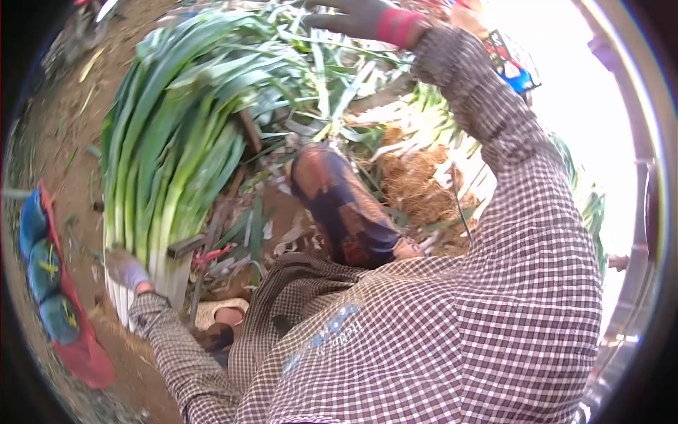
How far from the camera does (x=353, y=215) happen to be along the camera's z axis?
377mm

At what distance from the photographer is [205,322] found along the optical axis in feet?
2.096

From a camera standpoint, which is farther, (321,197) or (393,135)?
(393,135)

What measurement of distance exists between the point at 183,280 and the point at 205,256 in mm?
100

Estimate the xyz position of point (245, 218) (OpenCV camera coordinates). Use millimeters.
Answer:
(-312, 16, 750)

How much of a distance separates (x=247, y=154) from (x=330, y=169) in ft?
1.589

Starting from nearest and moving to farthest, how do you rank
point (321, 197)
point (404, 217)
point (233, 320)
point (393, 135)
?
point (321, 197) < point (233, 320) < point (393, 135) < point (404, 217)

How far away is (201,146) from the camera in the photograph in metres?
0.316

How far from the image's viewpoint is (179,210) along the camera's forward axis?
35.6cm

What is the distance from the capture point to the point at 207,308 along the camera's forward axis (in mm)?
662

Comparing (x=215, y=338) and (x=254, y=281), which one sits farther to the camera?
(x=254, y=281)

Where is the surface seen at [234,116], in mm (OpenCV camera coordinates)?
(-196, -197, 377)

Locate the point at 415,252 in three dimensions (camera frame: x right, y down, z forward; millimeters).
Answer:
(171, 78, 417)

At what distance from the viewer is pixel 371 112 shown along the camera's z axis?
84.6cm

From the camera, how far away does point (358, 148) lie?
774 millimetres

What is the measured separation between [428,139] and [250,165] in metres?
0.675

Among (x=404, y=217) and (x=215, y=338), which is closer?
(x=215, y=338)

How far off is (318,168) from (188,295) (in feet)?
2.555

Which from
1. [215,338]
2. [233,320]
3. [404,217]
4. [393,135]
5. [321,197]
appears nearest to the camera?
[321,197]

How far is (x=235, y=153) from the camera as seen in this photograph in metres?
0.490

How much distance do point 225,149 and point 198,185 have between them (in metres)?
0.102

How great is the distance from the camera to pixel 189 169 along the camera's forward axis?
1.053ft

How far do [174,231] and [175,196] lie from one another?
9.0cm
